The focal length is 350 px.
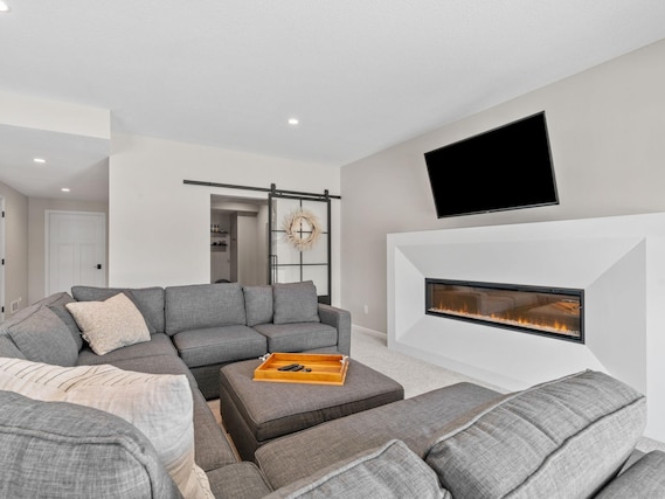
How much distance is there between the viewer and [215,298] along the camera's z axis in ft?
10.5

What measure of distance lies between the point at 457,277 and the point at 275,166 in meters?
2.87

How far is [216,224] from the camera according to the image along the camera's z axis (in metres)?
7.67

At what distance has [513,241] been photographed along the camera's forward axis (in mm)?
2812

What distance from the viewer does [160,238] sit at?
4.07 m

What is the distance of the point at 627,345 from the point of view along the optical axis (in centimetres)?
220

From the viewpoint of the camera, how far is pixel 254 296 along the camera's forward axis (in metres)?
3.36

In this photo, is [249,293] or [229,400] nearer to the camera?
[229,400]

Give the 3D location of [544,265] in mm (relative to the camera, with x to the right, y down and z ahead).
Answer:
(1613, 124, 2668)

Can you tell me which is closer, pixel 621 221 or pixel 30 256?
pixel 621 221

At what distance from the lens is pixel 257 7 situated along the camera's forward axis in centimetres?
191

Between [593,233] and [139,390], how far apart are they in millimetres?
2703

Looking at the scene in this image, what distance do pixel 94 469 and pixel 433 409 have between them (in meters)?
1.24

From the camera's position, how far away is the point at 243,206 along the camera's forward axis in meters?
6.60

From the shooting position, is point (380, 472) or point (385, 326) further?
point (385, 326)

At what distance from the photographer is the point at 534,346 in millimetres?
2701

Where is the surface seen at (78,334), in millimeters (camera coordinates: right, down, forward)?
(-1715, 576, 2351)

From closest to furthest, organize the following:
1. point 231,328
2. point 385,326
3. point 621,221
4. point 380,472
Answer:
point 380,472, point 621,221, point 231,328, point 385,326

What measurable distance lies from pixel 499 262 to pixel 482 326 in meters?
0.60

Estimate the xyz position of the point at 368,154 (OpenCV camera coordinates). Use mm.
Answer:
(497, -1298, 4779)

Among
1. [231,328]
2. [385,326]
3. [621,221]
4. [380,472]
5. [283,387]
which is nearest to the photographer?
[380,472]

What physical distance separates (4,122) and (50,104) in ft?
1.19

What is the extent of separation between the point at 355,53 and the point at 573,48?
145cm
